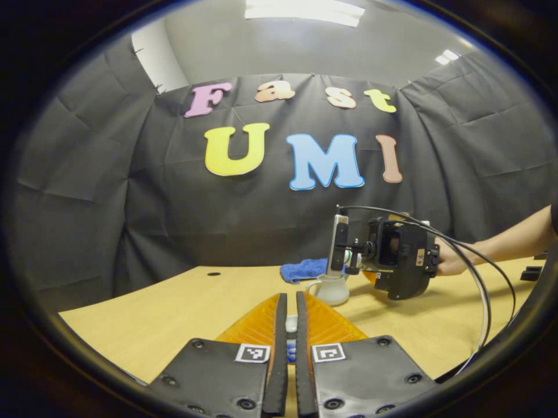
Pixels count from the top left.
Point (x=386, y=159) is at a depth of 86.5 centimetres.
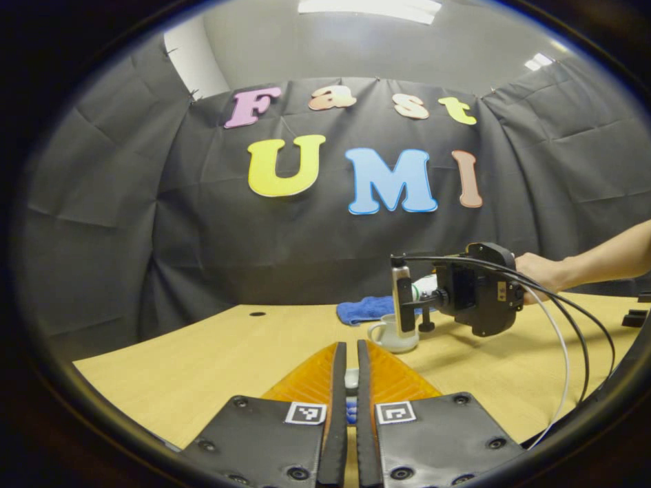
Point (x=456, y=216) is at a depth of 81.9 centimetres.
